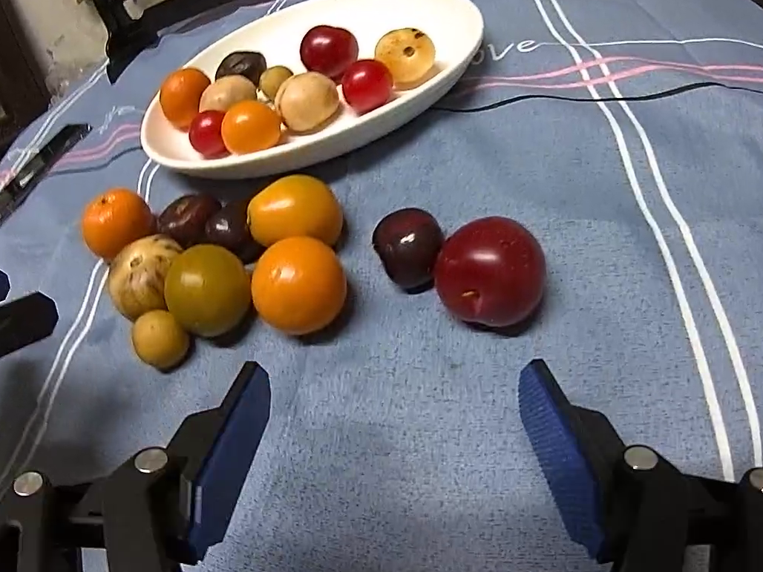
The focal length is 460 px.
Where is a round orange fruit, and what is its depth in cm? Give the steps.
Position in the image: (298, 285)
Endpoints: (280, 240), (315, 331)
Apparent size = sqrt((315 - 280)**2 + (331 - 240)**2) = 97 px
Physical size ~ 3.6 cm
Depth = focal length * physical size / apparent size = 460 * 3.6 / 97 = 17.1 cm
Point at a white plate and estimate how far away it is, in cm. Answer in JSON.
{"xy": [375, 10], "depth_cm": 35.9}
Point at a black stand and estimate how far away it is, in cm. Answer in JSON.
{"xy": [128, 33], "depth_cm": 54.5}
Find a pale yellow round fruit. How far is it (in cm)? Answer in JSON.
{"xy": [157, 338], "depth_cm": 17.0}
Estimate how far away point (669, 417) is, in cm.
12.1
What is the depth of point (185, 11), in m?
0.534
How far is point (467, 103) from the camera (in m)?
0.251
